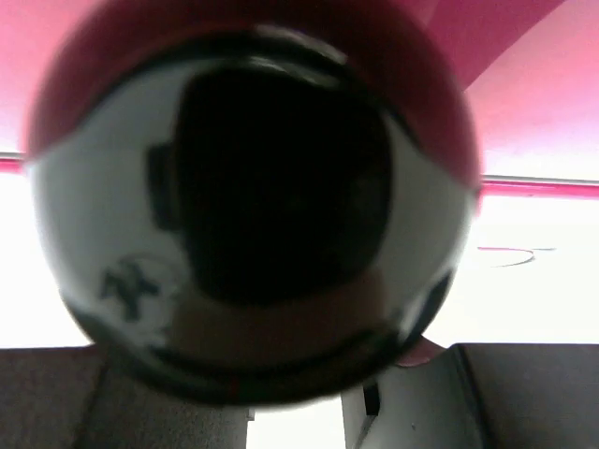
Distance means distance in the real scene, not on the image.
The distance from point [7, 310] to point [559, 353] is 21.8 centimetres.
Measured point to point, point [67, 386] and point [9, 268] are 18.8 centimetres apart.
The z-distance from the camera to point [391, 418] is 6.2 centimetres.
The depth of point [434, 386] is 4.6 centimetres.
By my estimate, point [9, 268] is 17.5 centimetres from the camera.
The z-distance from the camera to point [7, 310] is 17.3 centimetres.
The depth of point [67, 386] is 3.2 centimetres.
